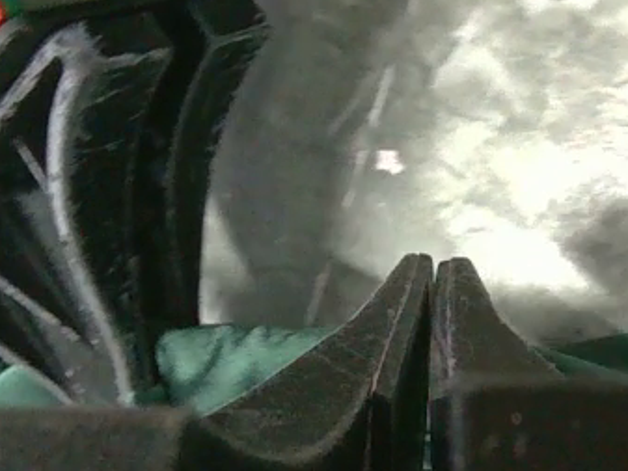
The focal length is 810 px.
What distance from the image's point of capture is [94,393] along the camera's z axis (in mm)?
220

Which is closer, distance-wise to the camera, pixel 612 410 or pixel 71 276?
pixel 612 410

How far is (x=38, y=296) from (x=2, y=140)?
4.8cm

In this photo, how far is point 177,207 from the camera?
20.5 cm

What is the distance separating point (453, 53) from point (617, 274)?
5.9 cm

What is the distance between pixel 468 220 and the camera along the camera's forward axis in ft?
0.575

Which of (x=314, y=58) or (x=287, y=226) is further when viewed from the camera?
(x=287, y=226)

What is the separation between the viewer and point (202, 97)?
0.190 metres

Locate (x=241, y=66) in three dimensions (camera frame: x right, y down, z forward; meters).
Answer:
(-0.016, -0.040, 0.192)

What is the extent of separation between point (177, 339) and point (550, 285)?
0.098 m

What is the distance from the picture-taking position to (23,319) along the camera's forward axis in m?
0.223

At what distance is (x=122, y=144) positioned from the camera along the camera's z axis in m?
0.179

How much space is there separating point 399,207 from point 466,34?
4.6 cm

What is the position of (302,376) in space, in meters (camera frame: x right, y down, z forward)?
(-0.001, 0.015, 0.092)

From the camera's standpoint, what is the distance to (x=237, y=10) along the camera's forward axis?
0.183 metres

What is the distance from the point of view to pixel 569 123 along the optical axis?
0.149 meters

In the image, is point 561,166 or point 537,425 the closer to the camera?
point 537,425

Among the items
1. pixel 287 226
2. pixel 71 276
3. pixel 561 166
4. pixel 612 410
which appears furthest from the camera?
pixel 287 226

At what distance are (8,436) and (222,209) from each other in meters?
0.223

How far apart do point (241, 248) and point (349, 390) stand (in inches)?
6.69

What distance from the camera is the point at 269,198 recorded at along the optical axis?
0.237 m

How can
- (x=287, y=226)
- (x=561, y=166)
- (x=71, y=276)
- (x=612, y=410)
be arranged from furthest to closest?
(x=287, y=226) → (x=71, y=276) → (x=561, y=166) → (x=612, y=410)

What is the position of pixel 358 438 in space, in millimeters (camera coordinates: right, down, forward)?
(4, 17, 70)
